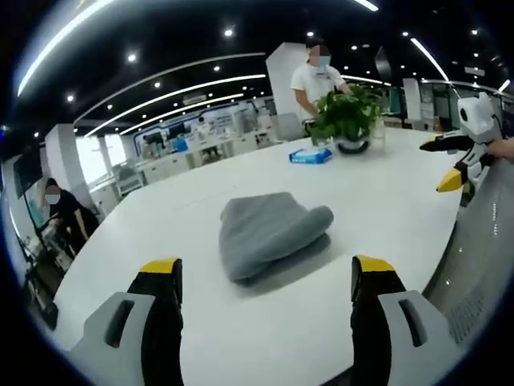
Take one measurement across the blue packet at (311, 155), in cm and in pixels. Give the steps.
True size ≈ 19.1 cm
Edge pixels: (288, 155), (332, 155)
Apparent size = 332 - 288 = 44 px
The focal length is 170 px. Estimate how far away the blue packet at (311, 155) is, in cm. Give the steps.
Depth = focal length · true size / apparent size = 170 · 19.1 / 44 = 73.8 cm
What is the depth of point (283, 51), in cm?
294.9
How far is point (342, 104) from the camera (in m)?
0.595
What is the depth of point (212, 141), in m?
3.145
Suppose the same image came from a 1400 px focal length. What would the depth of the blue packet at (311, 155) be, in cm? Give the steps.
Depth = focal length · true size / apparent size = 1400 · 19.1 / 44 = 607.7 cm
